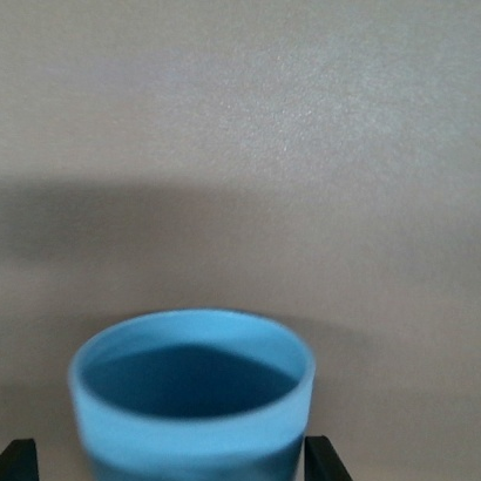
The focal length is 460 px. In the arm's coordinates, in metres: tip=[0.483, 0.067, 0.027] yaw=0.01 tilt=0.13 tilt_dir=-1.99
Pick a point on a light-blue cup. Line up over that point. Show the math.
Light-blue cup: pixel (192, 398)
Going straight down, the gripper lands at: (172, 448)
Offset right in the image ≈ 0.006 m
Offset up in the image ≈ 0.007 m
Image right, in the arm's axes = (cos(yaw), sin(yaw)) = (cos(0.01), sin(0.01)) = (1.000, 0.010)
Image up, in the arm's axes = (-sin(yaw), cos(yaw)) = (-0.010, 1.000)
Move = offset right × image right + offset up × image up = 0.006 × (1.000, 0.010) + 0.007 × (-0.010, 1.000) = (0.006, 0.007) m
Target = tip + move = (0.483, 0.067) + (0.006, 0.007) = (0.489, 0.074) m
Length of the move = √(0.006² + 0.007²) = 0.009 m
Lined up already (within 0.02 m)? 0.009 < 0.02, so yes
